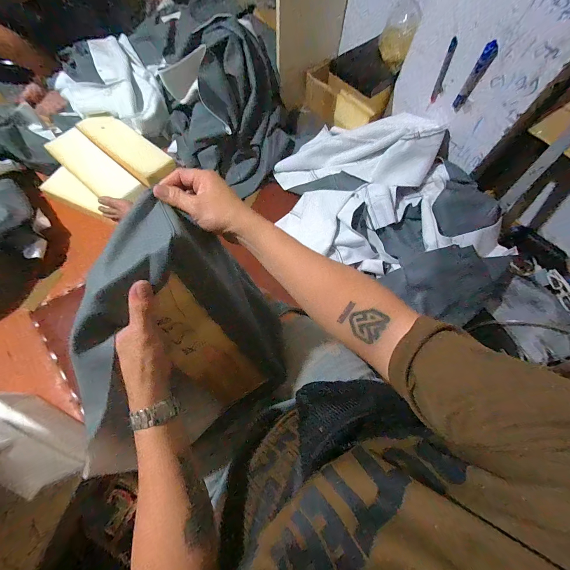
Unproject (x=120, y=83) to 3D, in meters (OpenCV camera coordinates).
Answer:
(-0.536, -0.655, 0.888)

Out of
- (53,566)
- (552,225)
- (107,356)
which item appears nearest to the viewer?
(107,356)

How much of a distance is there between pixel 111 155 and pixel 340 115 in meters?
0.758

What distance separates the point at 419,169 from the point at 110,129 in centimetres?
98.5

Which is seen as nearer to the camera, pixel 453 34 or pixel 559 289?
pixel 453 34

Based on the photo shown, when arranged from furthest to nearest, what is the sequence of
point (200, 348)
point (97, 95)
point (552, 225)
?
point (97, 95) > point (552, 225) > point (200, 348)

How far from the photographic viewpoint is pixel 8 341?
2.543 ft

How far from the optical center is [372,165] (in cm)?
79.8

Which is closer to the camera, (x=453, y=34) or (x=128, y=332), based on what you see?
(x=128, y=332)

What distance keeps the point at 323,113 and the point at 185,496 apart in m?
1.249

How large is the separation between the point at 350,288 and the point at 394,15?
0.872m

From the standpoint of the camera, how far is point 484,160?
0.681 meters

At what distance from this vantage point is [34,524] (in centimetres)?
52.6

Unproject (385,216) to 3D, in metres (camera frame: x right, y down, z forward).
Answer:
(0.286, -0.195, 0.779)

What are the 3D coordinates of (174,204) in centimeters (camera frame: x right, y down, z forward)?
(-14.6, -10.6, 36.2)

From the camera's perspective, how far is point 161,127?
972 mm

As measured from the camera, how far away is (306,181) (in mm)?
959

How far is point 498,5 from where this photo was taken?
509mm

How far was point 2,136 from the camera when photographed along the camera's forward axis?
2.837 feet

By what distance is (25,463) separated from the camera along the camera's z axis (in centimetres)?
52.1

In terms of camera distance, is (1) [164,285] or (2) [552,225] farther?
(2) [552,225]

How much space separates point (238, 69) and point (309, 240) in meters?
0.573

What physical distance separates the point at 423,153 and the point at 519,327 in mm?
561
